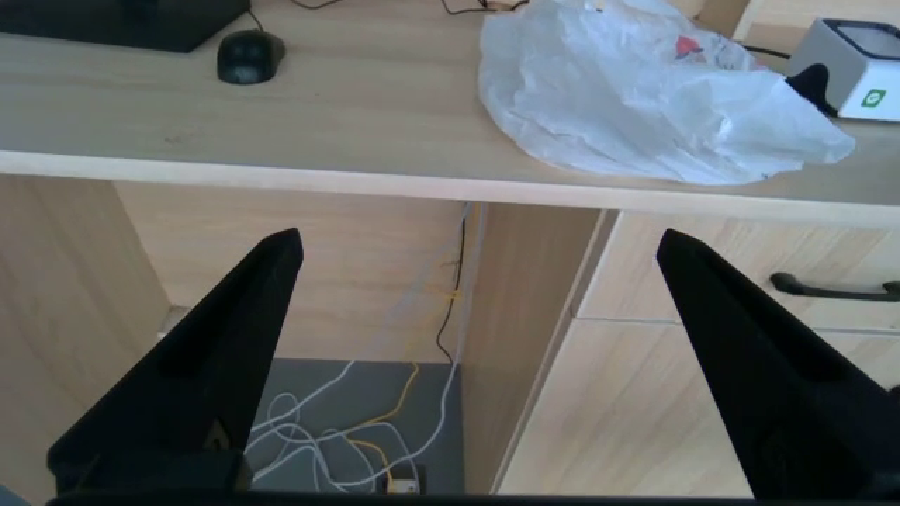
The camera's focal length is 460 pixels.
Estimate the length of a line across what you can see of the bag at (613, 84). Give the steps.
Real size ≈ 26.1 cm
Endpoints: (480, 72), (812, 104)
Apparent size = √((812 - 480)² + (104 - 72)²) = 334 px
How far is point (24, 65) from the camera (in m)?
0.403
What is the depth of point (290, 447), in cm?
109.4
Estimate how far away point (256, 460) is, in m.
1.085
